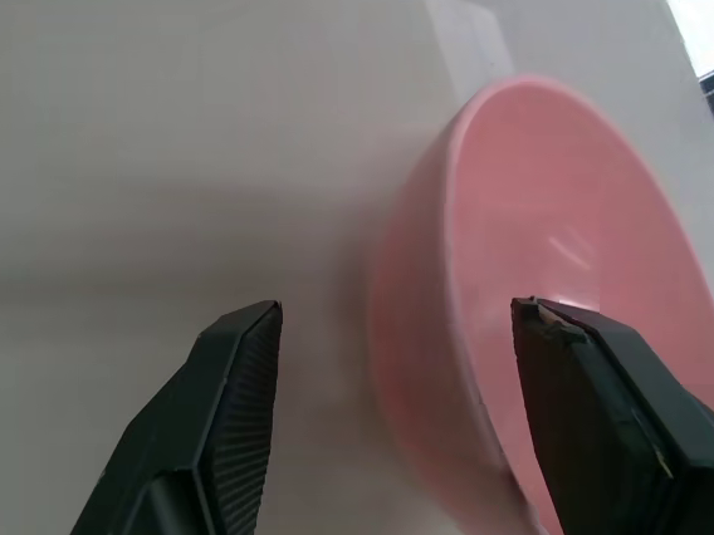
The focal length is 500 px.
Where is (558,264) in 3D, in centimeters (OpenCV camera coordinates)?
(8.0, -0.1, 19.7)

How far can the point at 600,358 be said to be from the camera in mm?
72

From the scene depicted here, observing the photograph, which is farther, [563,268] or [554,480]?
[563,268]

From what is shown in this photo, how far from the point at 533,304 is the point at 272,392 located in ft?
0.17

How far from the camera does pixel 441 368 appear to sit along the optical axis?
0.322 feet

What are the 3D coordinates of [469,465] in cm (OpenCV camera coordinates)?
(2.2, 3.9, 9.8)

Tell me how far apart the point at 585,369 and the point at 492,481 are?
0.04 m

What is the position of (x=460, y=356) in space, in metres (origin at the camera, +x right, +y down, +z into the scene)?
(0.020, 0.017, 0.095)

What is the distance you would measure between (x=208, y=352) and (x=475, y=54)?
0.23 m

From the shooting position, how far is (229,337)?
0.254 ft

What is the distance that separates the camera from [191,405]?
0.07 meters

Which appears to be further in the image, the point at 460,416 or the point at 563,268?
the point at 563,268

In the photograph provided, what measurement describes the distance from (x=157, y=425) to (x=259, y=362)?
0.02 metres

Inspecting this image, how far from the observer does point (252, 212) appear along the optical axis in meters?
0.14

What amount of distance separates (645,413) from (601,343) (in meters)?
0.01

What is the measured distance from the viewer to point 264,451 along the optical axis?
3.21 inches

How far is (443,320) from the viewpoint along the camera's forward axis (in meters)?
0.10

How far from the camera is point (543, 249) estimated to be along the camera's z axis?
0.635ft

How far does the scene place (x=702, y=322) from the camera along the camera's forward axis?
18.6 centimetres

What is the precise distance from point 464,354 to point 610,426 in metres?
0.03
